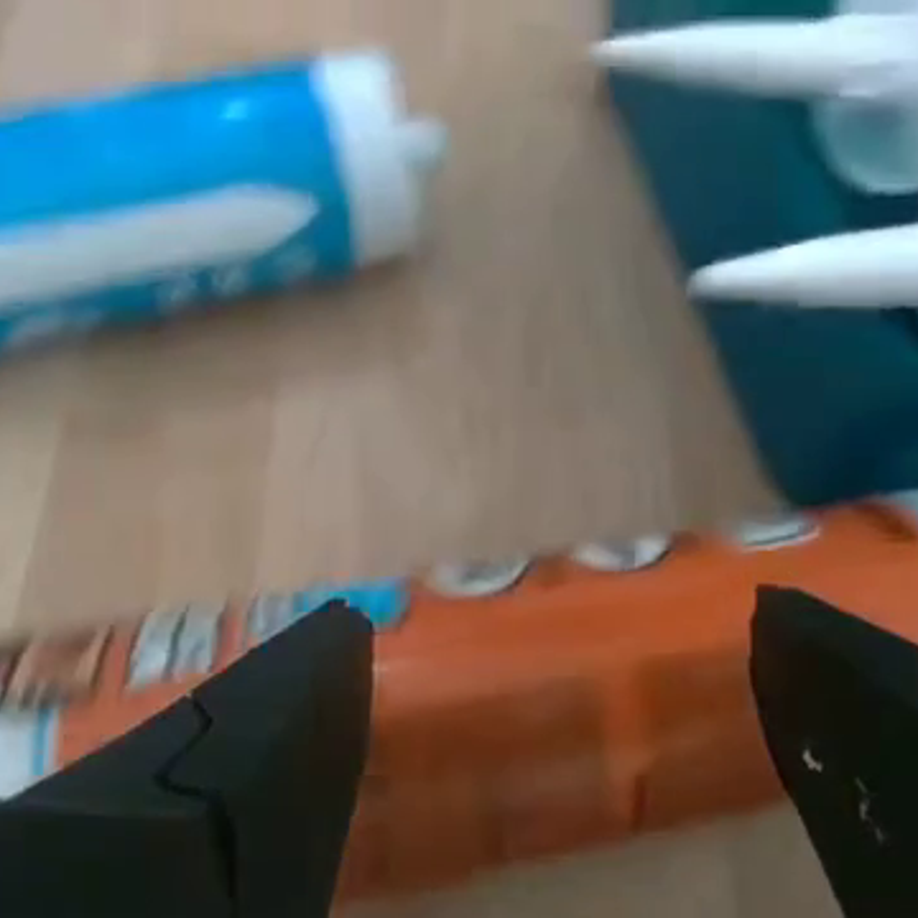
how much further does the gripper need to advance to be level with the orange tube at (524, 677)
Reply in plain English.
I'd say 1.0 centimeters.
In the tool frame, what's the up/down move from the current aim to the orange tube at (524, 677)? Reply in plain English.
Estimate: 1.7 centimeters down.
